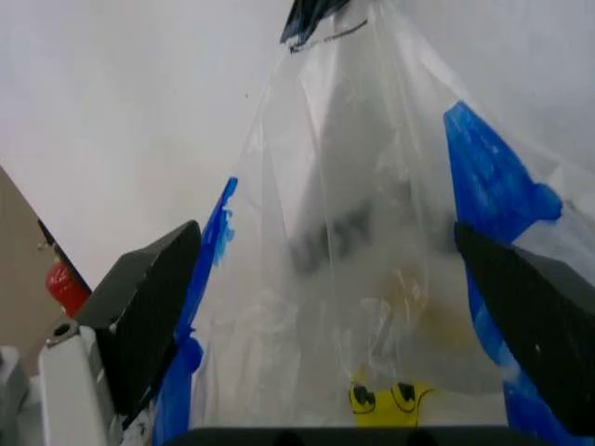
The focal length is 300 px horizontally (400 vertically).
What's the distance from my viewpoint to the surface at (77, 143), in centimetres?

Depth: 45.4 cm.

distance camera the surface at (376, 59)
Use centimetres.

21.2 cm, roughly.

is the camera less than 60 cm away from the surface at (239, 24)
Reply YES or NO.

YES.

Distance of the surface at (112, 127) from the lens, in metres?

Approximately 0.400 m.

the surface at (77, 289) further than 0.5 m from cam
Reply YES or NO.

YES.

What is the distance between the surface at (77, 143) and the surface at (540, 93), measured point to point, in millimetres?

About 556 mm, straight-line.

